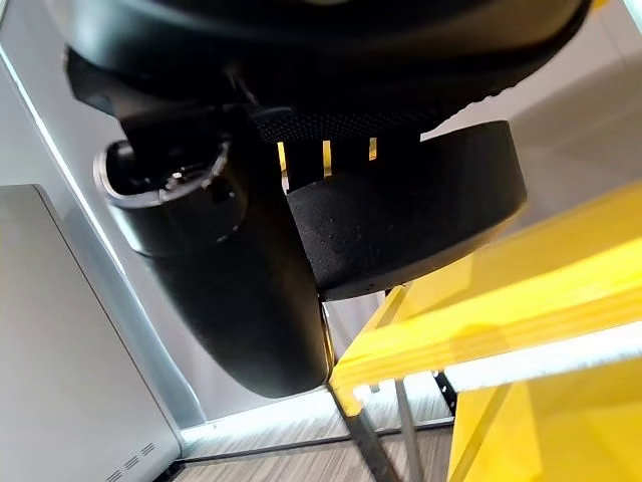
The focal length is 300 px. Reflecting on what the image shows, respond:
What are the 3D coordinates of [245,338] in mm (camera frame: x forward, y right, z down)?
(75, -19, 22)

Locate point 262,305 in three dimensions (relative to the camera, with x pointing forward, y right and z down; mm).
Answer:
(71, -14, 13)

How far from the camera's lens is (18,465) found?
3.559 ft

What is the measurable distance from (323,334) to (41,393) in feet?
5.576

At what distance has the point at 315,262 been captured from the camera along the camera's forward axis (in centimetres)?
8.7

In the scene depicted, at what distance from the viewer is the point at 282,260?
70mm

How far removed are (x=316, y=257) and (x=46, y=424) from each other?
1722 millimetres

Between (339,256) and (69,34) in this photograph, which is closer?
(69,34)

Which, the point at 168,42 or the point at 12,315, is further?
the point at 12,315

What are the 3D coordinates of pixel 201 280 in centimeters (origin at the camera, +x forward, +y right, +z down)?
(6.4, -2.5, 0.6)

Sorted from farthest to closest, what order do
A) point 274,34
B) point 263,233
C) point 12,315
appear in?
point 12,315 → point 263,233 → point 274,34

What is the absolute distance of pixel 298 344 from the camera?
3.18 inches

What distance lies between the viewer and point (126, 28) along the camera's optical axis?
1.63 inches

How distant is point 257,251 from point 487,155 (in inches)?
2.65

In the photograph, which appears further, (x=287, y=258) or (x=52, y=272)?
(x=52, y=272)

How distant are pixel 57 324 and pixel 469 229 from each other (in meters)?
1.783

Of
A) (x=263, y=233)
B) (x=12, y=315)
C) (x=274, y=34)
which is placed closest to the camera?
(x=274, y=34)

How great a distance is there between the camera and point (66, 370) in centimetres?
131.4

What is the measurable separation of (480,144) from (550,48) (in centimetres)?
3.5

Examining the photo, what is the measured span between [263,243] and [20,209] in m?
1.868

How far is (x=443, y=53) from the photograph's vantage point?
0.151 feet

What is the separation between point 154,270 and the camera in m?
0.063

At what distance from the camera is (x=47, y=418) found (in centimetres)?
120.6
